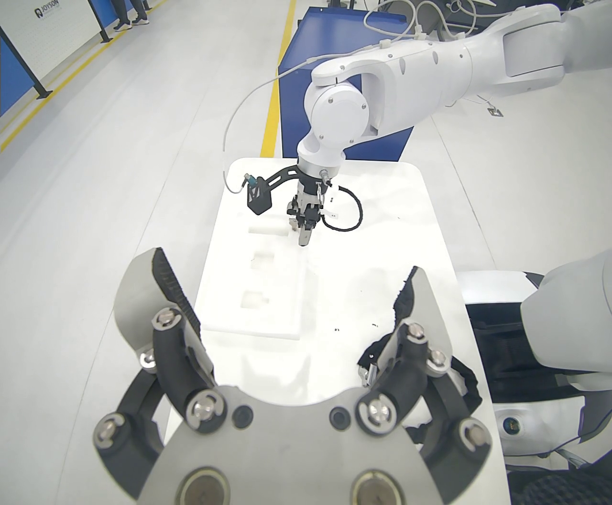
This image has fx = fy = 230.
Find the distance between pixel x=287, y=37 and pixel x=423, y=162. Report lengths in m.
2.445 metres.
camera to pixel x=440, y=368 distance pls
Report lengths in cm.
7.7 centimetres.
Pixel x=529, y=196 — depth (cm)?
146.9 centimetres.
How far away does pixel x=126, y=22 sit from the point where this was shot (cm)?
296.5 centimetres.
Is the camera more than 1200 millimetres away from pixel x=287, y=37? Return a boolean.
True
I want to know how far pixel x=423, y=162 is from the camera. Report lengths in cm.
162.4 centimetres.
